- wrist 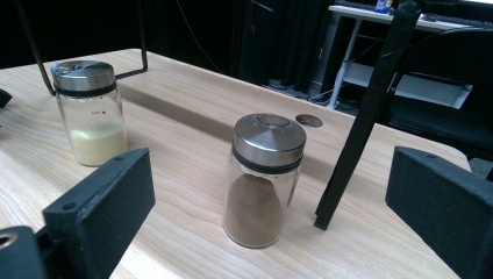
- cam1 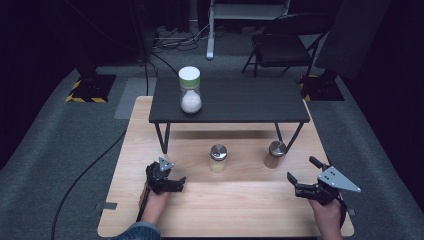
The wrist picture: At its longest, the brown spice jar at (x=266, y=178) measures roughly 12 cm.
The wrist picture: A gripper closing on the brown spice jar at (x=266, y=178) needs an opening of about 6 cm.
